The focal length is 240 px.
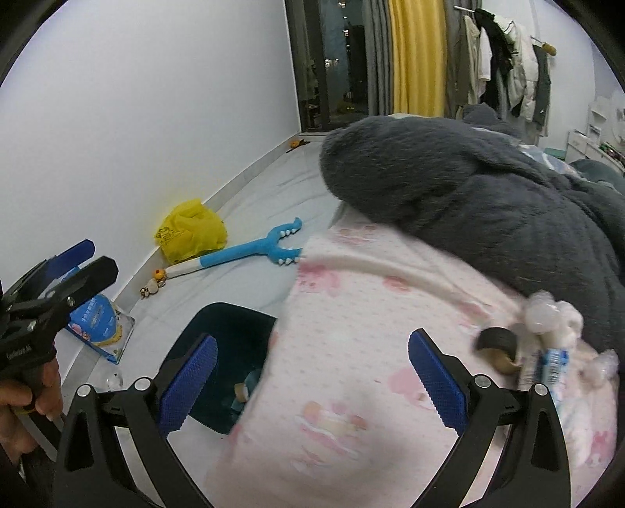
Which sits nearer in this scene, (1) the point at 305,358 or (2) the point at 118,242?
(1) the point at 305,358

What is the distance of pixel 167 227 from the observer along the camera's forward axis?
890 mm

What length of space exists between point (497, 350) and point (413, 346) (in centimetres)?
12.4

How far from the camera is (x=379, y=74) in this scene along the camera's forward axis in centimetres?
127.6

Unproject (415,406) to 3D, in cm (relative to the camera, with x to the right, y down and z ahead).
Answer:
(7.5, 10.2, 14.1)

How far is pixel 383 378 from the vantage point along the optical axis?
162 mm

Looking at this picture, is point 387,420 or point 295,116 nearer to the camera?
point 387,420

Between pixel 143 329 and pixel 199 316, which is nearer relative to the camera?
pixel 199 316

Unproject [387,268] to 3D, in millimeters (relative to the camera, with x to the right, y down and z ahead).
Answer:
(76, 4, 235)

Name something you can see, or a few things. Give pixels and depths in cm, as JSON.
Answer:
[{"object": "tape roll", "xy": [497, 348], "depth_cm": 14.5}, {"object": "pink sheet", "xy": [351, 313], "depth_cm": 21.3}]

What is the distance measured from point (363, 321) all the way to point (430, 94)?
188.5 centimetres

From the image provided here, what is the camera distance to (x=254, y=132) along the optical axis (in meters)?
1.442

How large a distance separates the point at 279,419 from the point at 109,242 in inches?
37.91

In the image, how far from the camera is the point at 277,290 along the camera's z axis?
2.671 feet

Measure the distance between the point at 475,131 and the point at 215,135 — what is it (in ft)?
4.162

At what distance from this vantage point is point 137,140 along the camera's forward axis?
691 mm

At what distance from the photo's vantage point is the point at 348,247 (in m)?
0.262

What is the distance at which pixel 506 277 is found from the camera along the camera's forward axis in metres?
0.204
